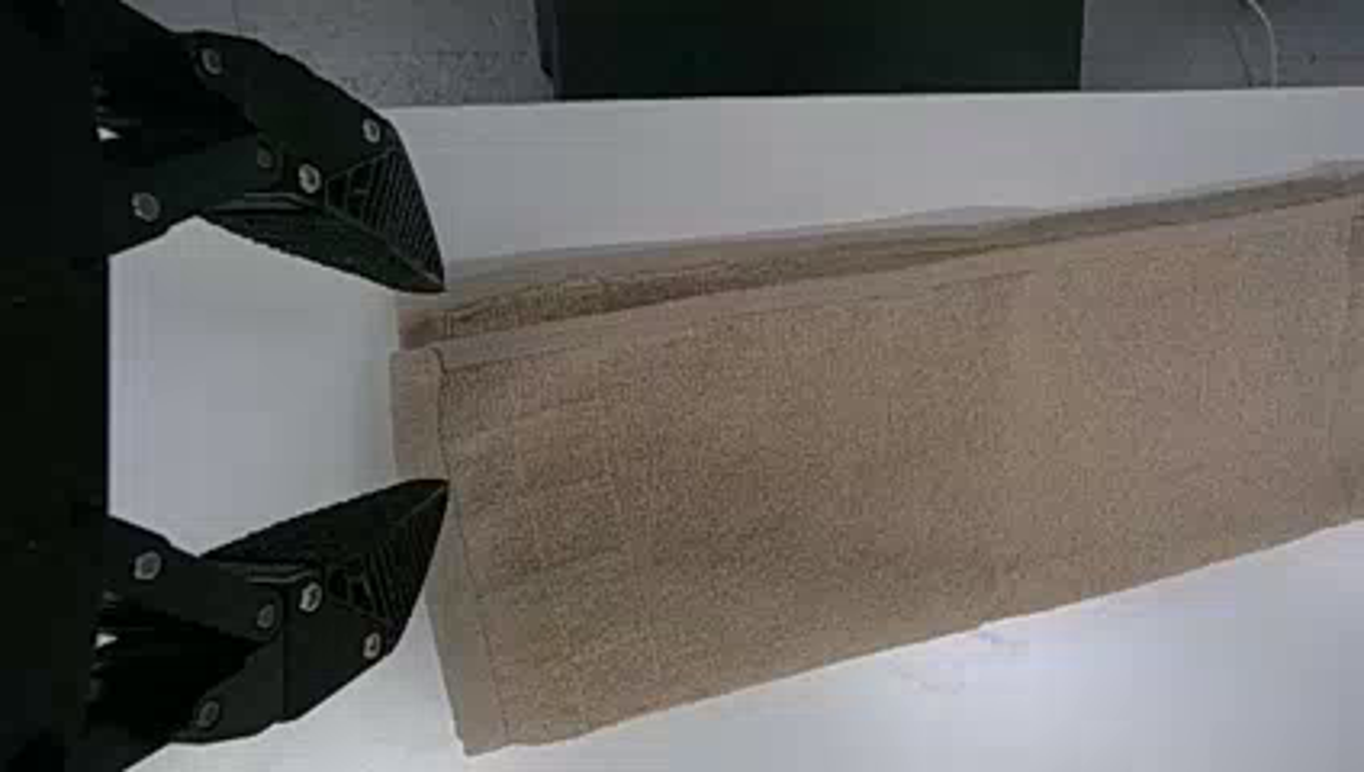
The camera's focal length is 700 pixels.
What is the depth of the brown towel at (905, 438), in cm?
28.7
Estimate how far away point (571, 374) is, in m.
0.236
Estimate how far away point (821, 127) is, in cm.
25.3
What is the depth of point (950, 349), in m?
0.275
